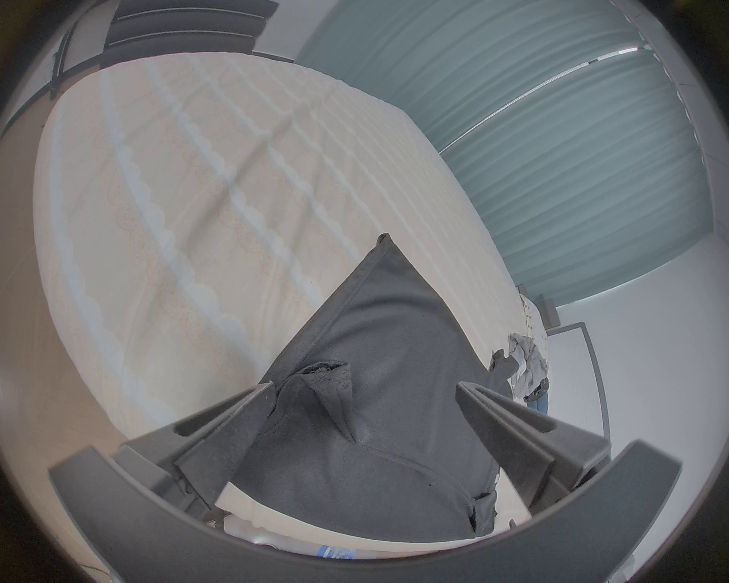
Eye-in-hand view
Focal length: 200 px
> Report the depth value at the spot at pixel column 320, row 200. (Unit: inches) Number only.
9
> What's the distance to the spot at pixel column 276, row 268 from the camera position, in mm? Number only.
159
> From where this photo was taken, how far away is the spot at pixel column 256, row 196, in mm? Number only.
164
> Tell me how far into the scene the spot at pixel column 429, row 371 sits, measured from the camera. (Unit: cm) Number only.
24
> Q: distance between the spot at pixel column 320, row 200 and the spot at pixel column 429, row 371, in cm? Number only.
26
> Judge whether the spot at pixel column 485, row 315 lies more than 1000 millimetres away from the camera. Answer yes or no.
No.
